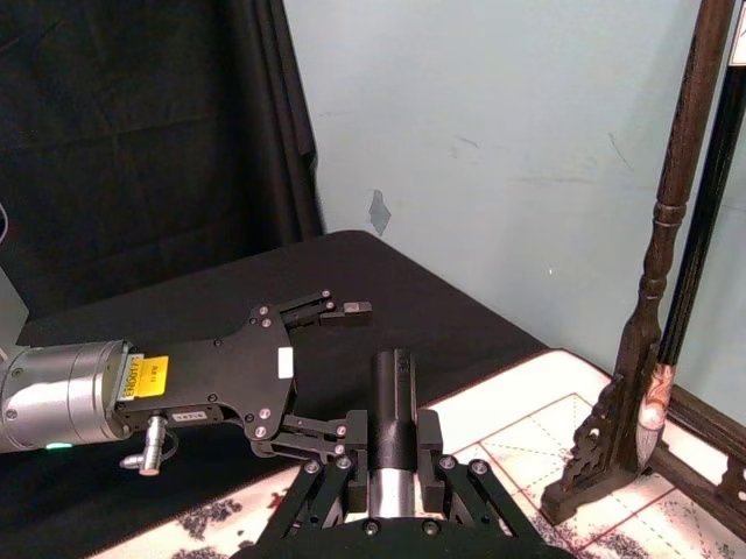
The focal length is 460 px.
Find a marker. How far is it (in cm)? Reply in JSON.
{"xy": [395, 434], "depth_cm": 15.6}
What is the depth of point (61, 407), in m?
0.24
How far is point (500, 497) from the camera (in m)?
0.13
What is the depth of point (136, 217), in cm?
81.7
